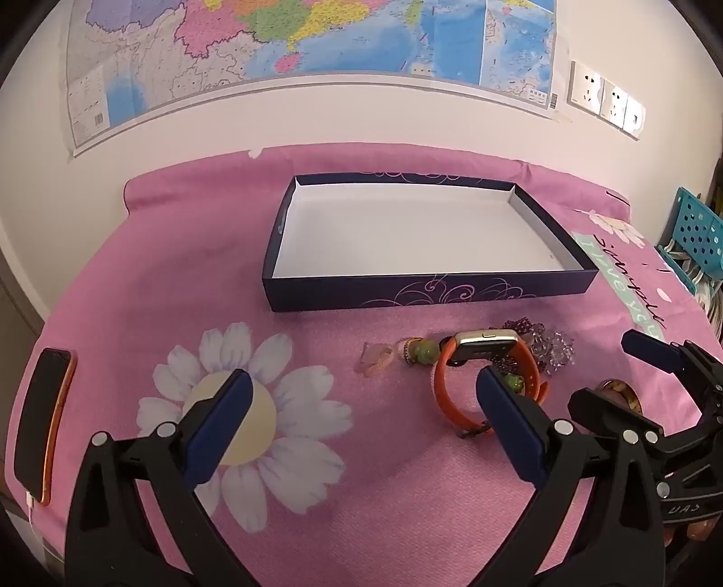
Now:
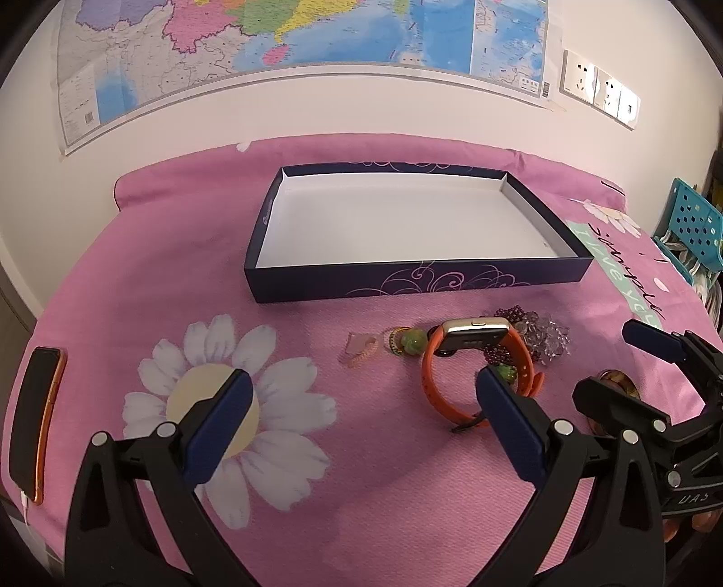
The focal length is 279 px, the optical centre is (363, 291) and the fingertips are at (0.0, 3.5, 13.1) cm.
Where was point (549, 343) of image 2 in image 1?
[554, 354]
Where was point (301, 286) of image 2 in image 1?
[317, 297]
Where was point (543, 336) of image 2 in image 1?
[549, 347]
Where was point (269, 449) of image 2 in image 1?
[286, 455]
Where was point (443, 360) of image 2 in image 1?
[454, 370]
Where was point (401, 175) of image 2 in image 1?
[412, 186]
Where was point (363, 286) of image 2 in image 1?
[377, 297]
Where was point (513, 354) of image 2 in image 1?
[520, 364]
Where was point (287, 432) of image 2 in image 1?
[303, 438]
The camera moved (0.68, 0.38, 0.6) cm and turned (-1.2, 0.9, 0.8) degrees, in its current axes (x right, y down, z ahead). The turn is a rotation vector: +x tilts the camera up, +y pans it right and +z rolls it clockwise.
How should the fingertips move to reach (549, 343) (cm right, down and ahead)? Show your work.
In image 1: (554, 354)
Lens distortion: too large to triangulate
Estimated depth ≈ 15.8 cm
Right of the camera ≈ 12.7 cm
Down from the camera ≈ 3.5 cm
Offset = (right, down, depth) - fingertips = (12.7, 3.5, 15.8) - (0.0, 3.5, 13.1) = (12.7, 0.0, 2.7) cm
Between the fingers? no
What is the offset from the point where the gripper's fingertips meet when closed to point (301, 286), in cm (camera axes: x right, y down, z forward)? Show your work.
In image 1: (317, 297)
Lens distortion: too large to triangulate
Estimated depth ≈ 18.2 cm
Right of the camera ≈ -4.2 cm
Down from the camera ≈ -0.4 cm
Offset = (right, down, depth) - fingertips = (-4.2, -0.4, 18.2) - (0.0, 3.5, 13.1) = (-4.2, -3.9, 5.1) cm
Between the fingers? no
